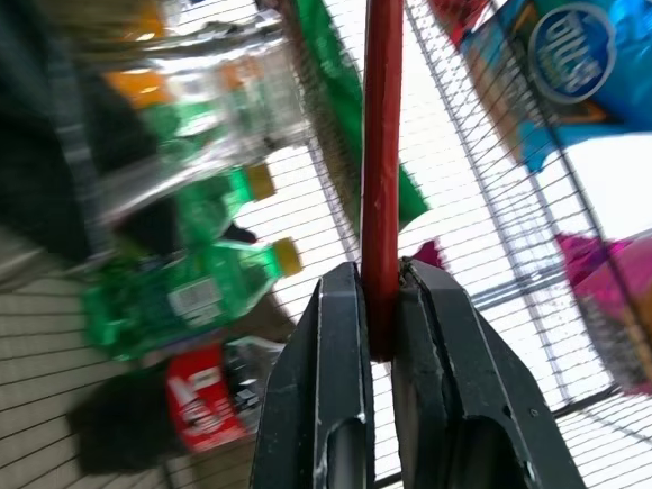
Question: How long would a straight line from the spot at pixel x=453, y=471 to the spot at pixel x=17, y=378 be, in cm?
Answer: Approx. 24.7 centimeters.

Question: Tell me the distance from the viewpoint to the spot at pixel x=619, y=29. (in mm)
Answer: Approx. 229 millimeters.

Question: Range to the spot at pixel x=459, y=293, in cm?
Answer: Approx. 7.9 centimeters.

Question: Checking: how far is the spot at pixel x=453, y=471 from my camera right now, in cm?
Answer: Approx. 6.3 centimeters.

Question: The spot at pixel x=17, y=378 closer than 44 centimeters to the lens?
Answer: Yes.

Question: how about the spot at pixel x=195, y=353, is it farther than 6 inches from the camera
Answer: Yes.

